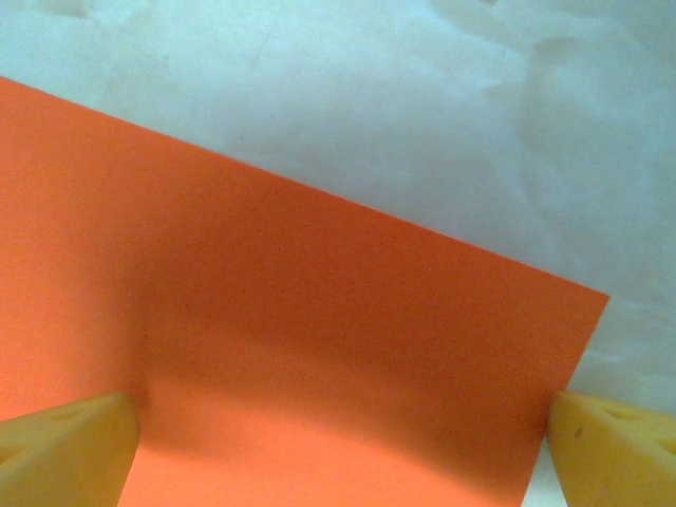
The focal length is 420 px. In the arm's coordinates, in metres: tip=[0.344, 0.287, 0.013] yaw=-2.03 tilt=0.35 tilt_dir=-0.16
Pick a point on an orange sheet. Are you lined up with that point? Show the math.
Orange sheet: at (315, 351)
Where the gripper would land: (342, 406)
Error right in the image: about -0.006 m
Error up in the image: about 0.014 m
Image right, in the arm's axes = (cos(yaw), sin(yaw)) = (cos(-2.03), sin(-2.03)) = (-0.443, -0.896)
Image up, in the arm's axes = (-sin(yaw), cos(yaw)) = (0.896, -0.443)
Move = error right * image right + error up * image up = -0.006 * (-0.443, -0.896) + 0.014 * (0.896, -0.443) = (0.015, -0.001) m
Goal = tip + move = (0.344, 0.287) + (0.015, -0.001) = (0.359, 0.286) m
Distance to move = sqrt(0.015^2 + (-0.001)^2) = 0.015 m
Lined up (within 0.02 m)? 0.015 < 0.02, so yes
